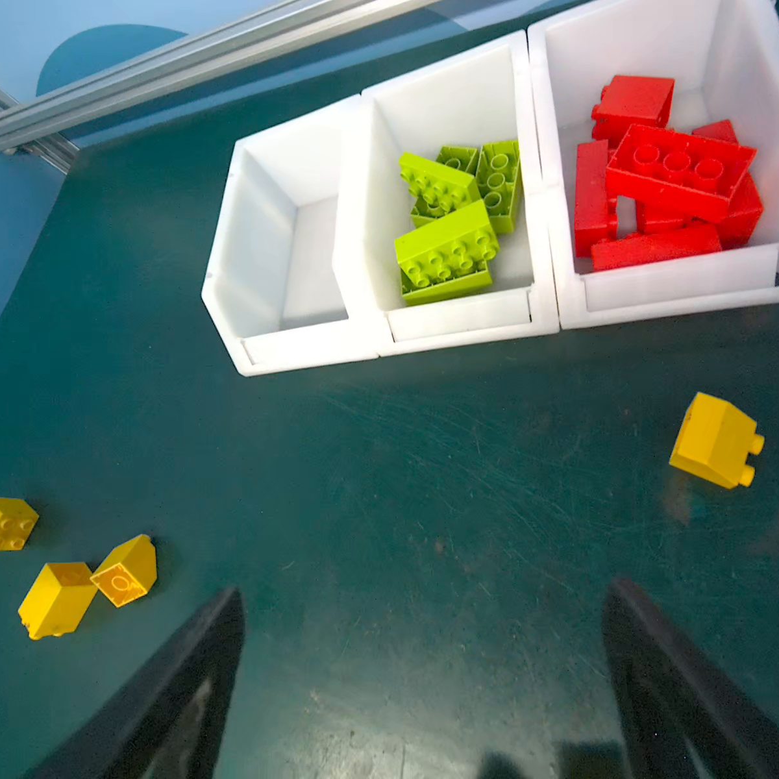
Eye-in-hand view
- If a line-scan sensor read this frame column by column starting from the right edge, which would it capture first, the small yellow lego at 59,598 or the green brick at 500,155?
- the green brick
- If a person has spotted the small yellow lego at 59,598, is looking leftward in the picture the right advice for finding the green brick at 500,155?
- no
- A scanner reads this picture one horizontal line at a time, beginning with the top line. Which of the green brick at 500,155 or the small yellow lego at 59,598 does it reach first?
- the green brick
